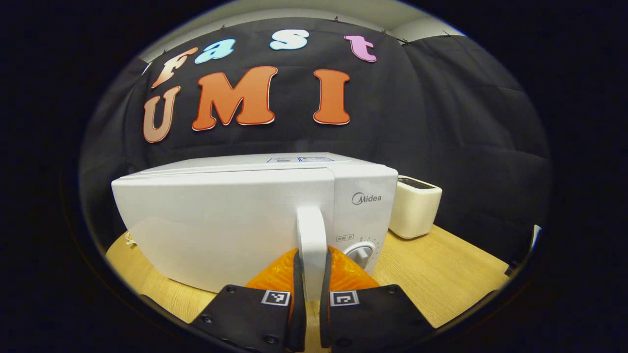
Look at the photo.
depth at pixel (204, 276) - 12.6 centimetres.
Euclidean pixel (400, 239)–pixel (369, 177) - 34.1 centimetres.
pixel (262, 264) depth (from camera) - 13.1 centimetres.
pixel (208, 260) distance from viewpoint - 12.1 centimetres.
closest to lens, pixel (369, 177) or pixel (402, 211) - Pixel (369, 177).
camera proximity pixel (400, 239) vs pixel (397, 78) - Pixel (400, 239).
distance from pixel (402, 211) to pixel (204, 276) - 42.4 centimetres.
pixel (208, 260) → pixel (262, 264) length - 6.4 centimetres.
